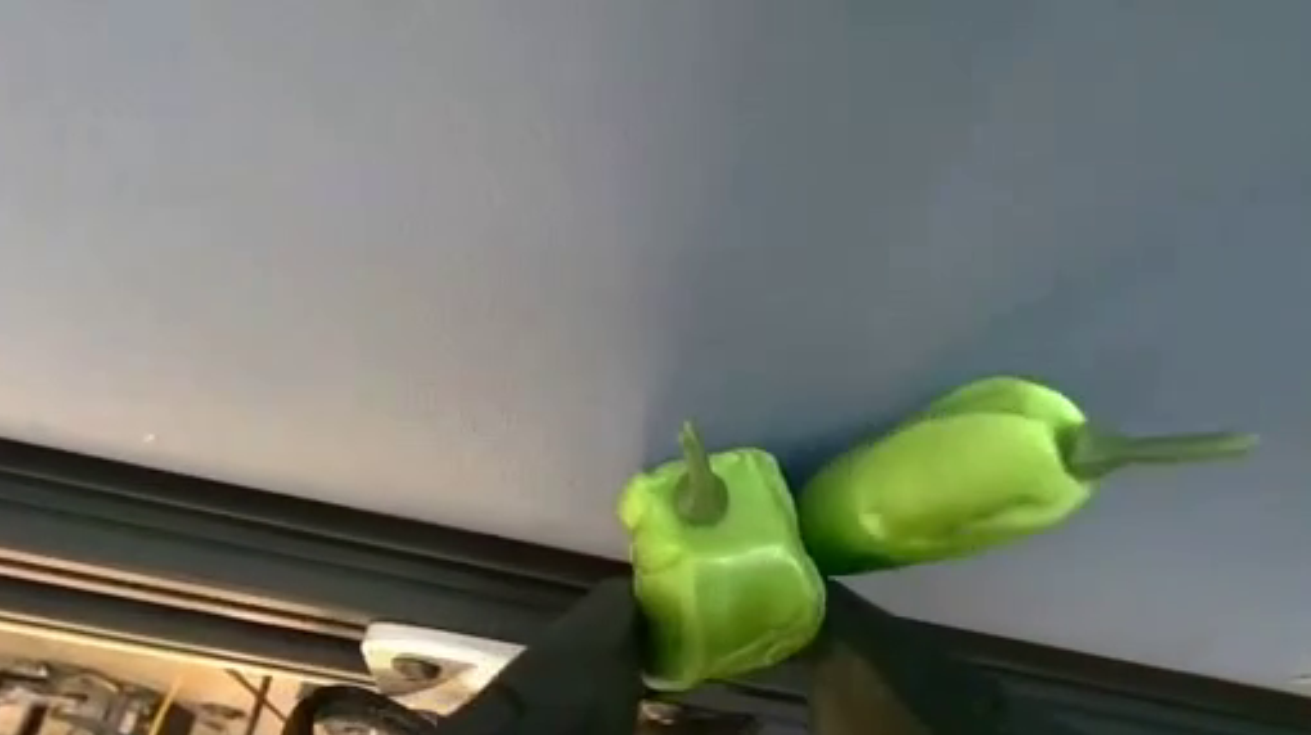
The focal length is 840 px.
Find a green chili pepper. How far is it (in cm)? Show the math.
Position in the image: (949, 476)
Edge pixels: (992, 378), (1043, 529)
Size in the image = sqrt((1043 - 992)^2 + (529 - 378)^2) = 159 px
Actual size: about 1.8 cm
Depth = focal length * actual size / size in the image = 840 * 1.8 / 159 = 9.5 cm
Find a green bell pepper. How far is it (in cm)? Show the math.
Position in the image: (718, 558)
Edge pixels: (705, 455), (741, 673)
Size in the image = sqrt((741 - 705)^2 + (673 - 455)^2) = 221 px
Actual size: about 2.6 cm
Depth = focal length * actual size / size in the image = 840 * 2.6 / 221 = 9.9 cm
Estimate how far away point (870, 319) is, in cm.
8.7
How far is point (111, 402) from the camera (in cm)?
12.0
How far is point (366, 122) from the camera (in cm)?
7.1
